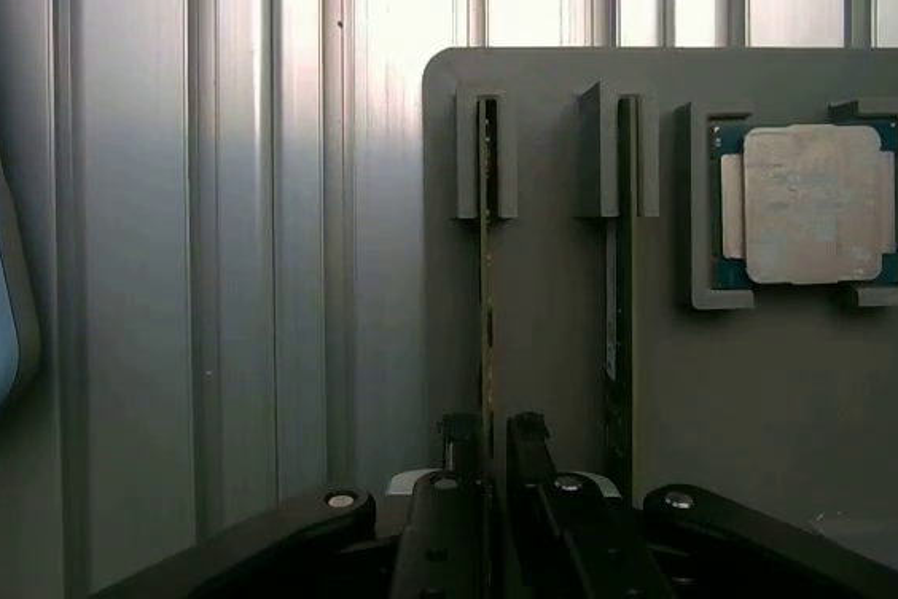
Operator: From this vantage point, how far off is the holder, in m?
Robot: Depth: 0.182 meters.
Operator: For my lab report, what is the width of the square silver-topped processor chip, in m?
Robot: About 0.049 meters across.
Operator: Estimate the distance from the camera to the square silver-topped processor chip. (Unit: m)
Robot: Approximately 0.170 meters.
